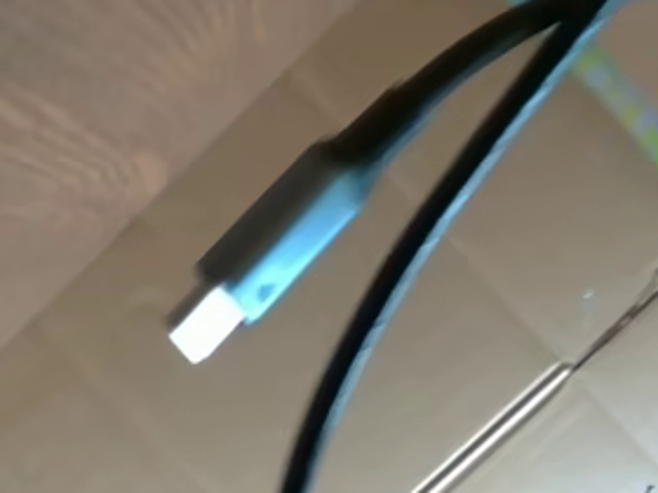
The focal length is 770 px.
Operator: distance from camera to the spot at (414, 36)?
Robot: About 80.5 centimeters
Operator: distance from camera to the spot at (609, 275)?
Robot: About 82.9 centimeters
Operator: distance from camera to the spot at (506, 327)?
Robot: About 82.6 centimeters
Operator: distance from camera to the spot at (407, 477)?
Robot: About 82.6 centimeters
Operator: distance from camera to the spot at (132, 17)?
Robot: About 33.5 centimeters
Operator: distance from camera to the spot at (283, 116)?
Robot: About 80.1 centimeters
